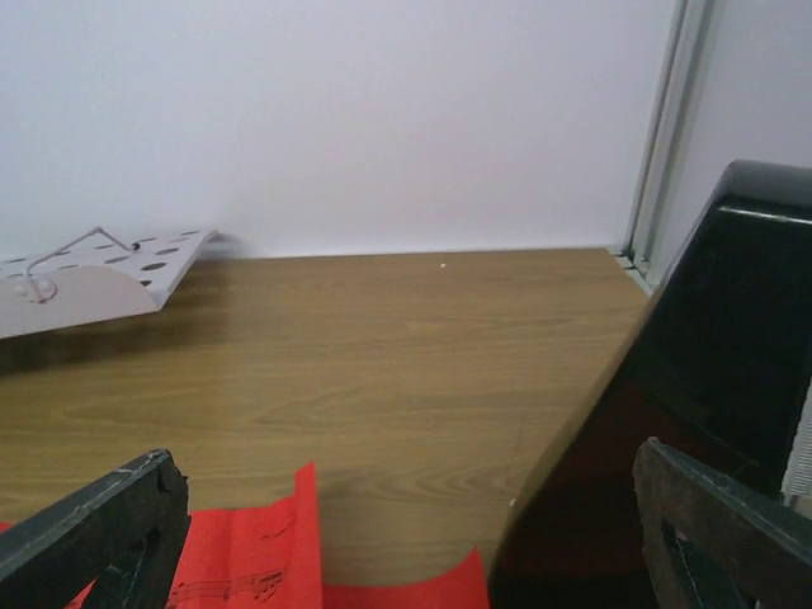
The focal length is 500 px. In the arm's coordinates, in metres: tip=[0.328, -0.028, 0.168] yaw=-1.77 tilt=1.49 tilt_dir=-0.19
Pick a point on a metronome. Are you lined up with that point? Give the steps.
Metronome: at (708, 377)
Spot straight below the gripper: below the picture
Gap right in the picture ≈ 0.075 m
Gap up in the picture ≈ 0.032 m
Picture right, in the arm's axes = (cos(yaw), sin(yaw)) = (cos(-1.77), sin(-1.77)) = (-0.198, -0.980)
Picture up, in the arm's axes = (-sin(yaw), cos(yaw)) = (0.980, -0.198)
Move = gap right · picture right + gap up · picture up = 0.075 · (-0.198, -0.980) + 0.032 · (0.980, -0.198) = (0.017, -0.080) m
Goal = tip + move = (0.328, -0.028) + (0.017, -0.080) = (0.345, -0.108) m
Length of the move = √(0.017² + (-0.080)²) = 0.082 m
Lined up (within 0.02 m)? 0.082 ≥ 0.02, so no
